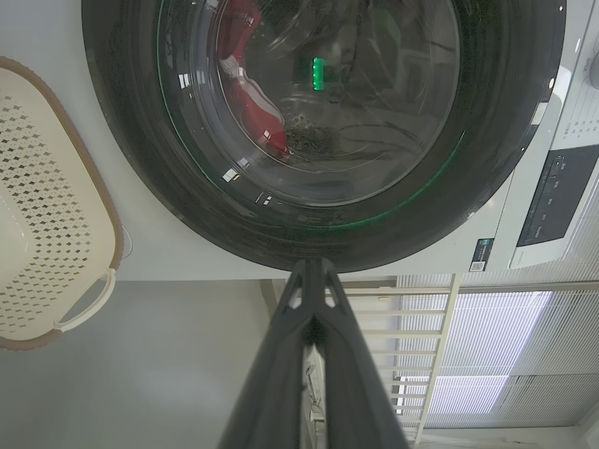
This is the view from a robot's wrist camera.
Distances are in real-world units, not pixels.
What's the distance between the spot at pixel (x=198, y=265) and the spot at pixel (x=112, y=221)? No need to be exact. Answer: ~15 cm.
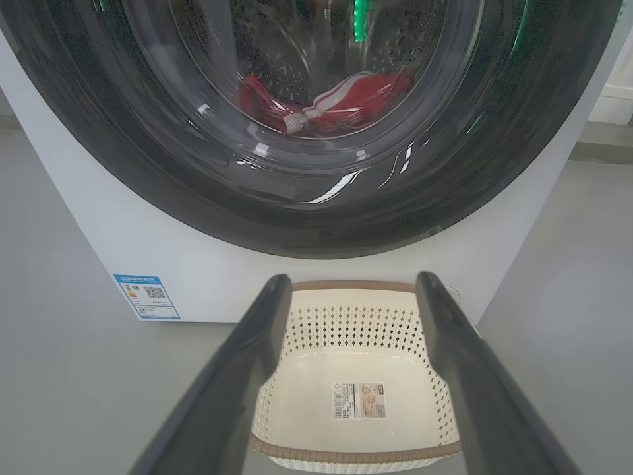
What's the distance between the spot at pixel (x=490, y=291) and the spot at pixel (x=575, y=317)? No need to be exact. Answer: ~31 cm.
